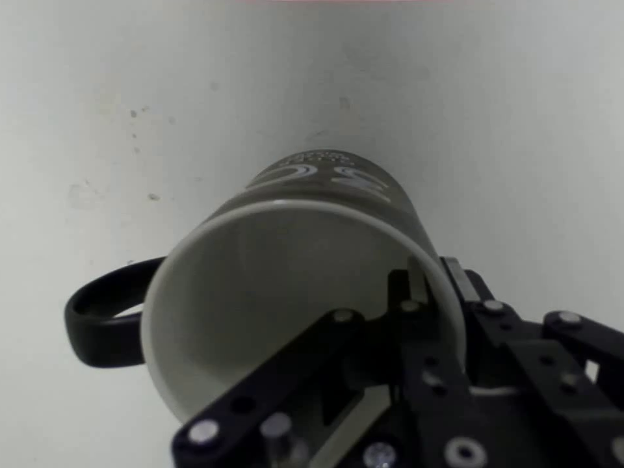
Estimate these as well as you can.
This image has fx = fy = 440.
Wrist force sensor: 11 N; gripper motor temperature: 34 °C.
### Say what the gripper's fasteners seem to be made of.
The gripper's fasteners seem to be made of metal.

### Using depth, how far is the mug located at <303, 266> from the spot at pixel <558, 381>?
14.8 cm

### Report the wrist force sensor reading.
The wrist force sensor reads 11 N.

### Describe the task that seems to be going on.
The gripper seems to be grasping a mug by its rim.

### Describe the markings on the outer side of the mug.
The mug's outer side has pale lettering or a printed design on a grey background.

